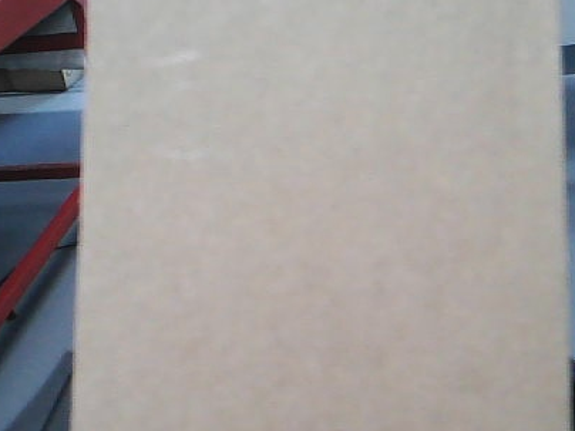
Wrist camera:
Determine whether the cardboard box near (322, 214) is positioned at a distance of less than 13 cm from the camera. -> yes
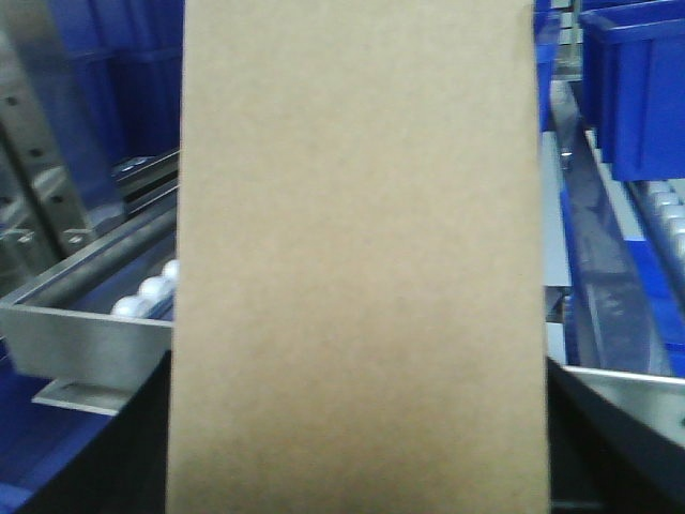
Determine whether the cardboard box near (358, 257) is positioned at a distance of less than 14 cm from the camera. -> yes
